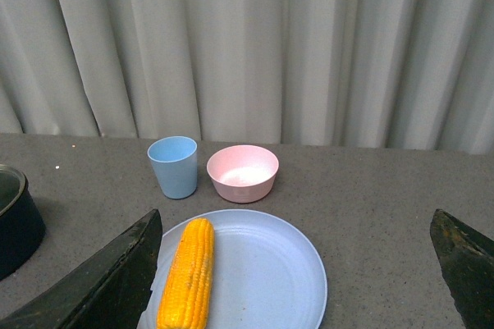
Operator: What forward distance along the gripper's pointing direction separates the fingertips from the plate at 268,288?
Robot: 17.3 cm
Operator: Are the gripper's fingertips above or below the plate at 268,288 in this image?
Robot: above
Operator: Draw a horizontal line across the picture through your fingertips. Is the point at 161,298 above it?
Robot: no
